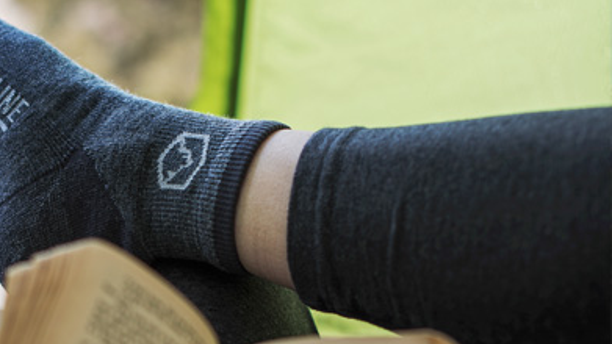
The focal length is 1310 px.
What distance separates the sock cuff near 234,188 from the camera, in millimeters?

The depth is 697 millimeters.

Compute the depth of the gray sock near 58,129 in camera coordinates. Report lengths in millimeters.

811 millimeters.

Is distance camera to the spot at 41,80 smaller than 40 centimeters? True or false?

False

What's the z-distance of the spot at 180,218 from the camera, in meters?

I'd say 0.720 meters.

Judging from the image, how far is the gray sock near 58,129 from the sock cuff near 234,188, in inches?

6.1 inches or so.

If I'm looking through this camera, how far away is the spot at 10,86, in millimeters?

832 millimeters or so.

